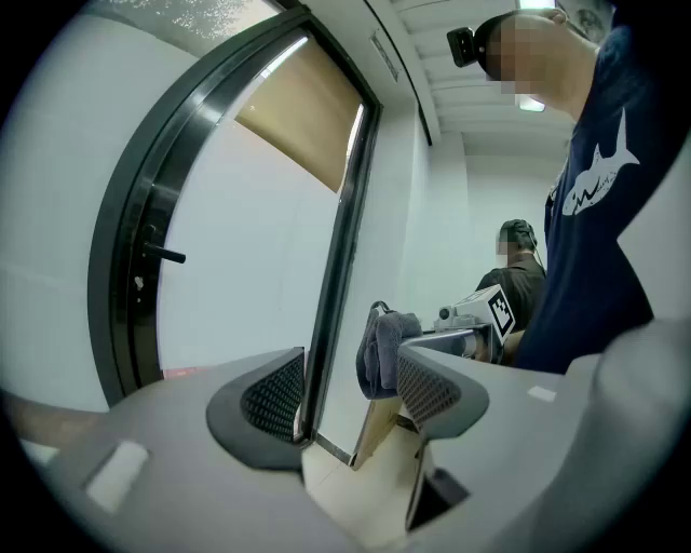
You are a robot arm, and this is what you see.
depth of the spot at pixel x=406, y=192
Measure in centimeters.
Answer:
77.9 cm
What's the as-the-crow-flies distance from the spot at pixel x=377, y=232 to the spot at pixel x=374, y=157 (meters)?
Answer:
0.510 m
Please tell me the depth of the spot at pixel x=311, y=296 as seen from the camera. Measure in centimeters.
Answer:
77.9 cm
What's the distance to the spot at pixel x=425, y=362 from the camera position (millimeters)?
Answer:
82 mm
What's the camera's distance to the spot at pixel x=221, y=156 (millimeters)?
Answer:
367 mm
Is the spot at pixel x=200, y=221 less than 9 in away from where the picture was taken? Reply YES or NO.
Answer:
NO
